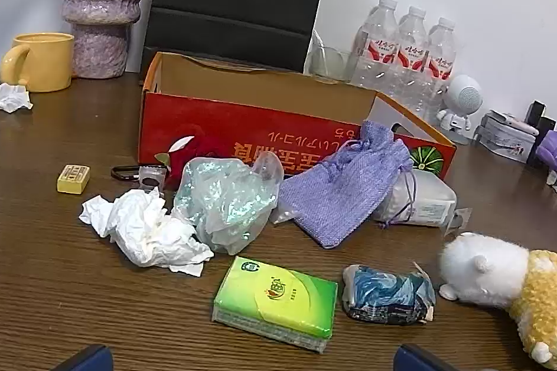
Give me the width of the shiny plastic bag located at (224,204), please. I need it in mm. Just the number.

67

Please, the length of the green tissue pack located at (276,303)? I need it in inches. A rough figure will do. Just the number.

3

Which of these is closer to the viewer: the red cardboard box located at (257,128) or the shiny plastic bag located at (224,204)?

shiny plastic bag

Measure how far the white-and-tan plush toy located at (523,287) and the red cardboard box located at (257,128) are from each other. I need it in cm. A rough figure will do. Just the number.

27

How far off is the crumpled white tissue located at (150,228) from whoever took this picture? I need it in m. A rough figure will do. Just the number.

0.28

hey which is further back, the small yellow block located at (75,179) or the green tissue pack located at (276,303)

small yellow block

